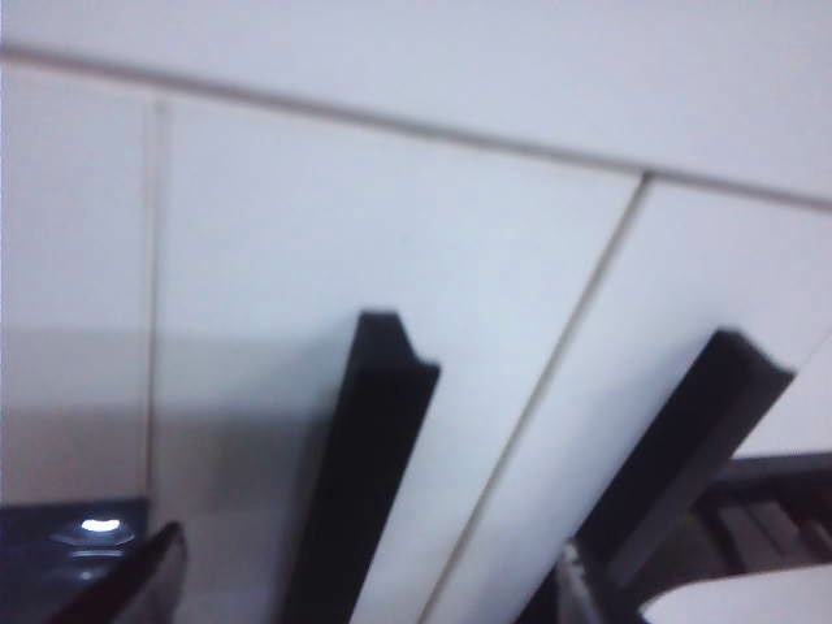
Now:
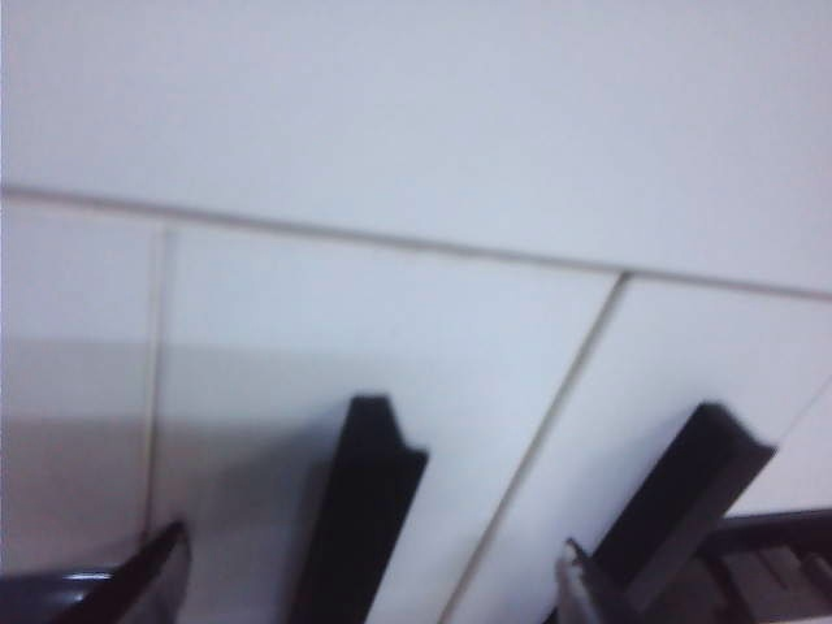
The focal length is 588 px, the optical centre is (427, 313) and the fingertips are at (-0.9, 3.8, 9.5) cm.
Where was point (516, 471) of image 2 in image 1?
[525, 407]
